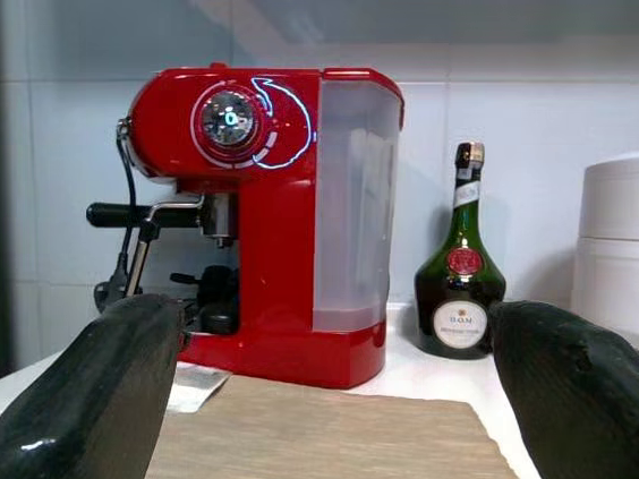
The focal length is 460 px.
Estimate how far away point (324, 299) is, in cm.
39.5
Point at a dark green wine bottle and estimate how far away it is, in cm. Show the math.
Pixel: (460, 280)
Opposite edges: (459, 144), (459, 358)
Size in pixels = 358 − 144 = 214 px
Real size ≈ 23.2 cm
Distance = focal length × real size / size in pixels = 460 × 23.2 / 214 = 49.9 cm
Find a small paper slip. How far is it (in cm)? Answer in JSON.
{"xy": [196, 382], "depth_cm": 36.7}
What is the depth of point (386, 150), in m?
0.414
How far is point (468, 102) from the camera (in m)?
0.577
